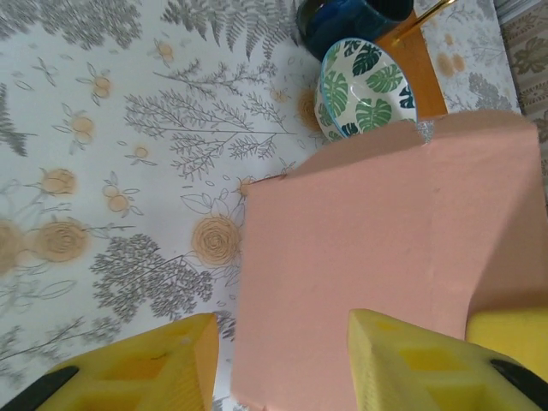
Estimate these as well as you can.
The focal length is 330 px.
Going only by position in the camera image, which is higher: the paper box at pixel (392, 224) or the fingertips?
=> the paper box at pixel (392, 224)
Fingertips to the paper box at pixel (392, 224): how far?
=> 3.6 inches
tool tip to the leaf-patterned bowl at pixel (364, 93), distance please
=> 12.9 inches
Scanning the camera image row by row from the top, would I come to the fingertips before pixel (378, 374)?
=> yes
